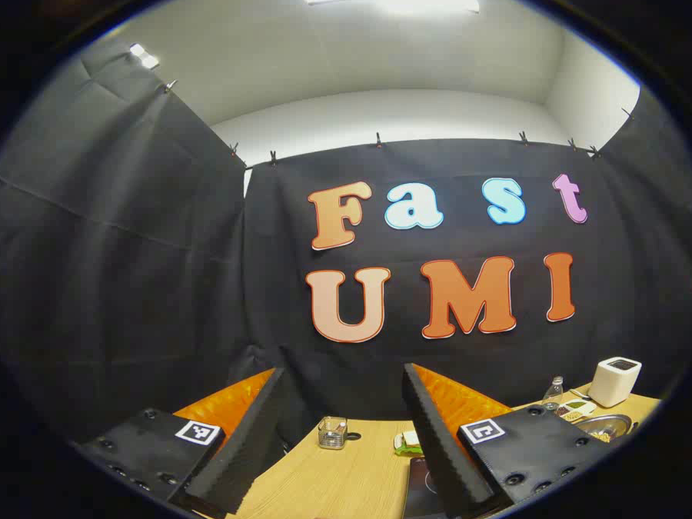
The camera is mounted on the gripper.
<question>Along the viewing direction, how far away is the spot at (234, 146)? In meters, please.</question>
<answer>The spot at (234, 146) sits about 1.03 m away.</answer>
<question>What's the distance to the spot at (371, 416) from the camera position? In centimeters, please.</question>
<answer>Looks like 73 cm.</answer>
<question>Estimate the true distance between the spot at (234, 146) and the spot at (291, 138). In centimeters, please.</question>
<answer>Roughly 119 cm.</answer>
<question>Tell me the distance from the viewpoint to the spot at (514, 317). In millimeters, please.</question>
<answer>That's 697 mm.</answer>
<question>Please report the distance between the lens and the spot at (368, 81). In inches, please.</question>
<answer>It's roughly 75 in from the lens.</answer>
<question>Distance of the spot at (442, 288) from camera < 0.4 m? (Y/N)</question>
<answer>N</answer>
